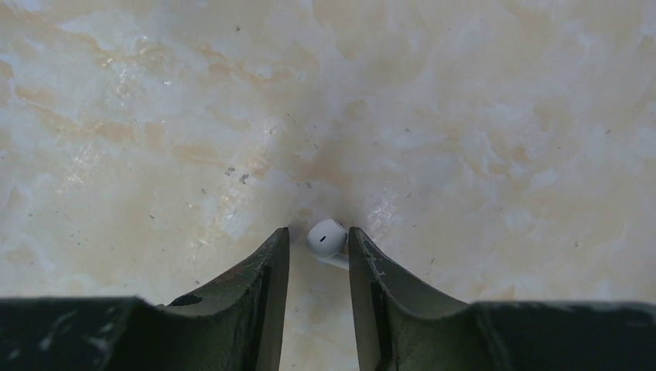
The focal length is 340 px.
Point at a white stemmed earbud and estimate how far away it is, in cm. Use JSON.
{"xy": [326, 236], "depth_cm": 15.0}
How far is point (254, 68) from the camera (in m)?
0.138
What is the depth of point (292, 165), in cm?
14.7
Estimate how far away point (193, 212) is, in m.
0.148
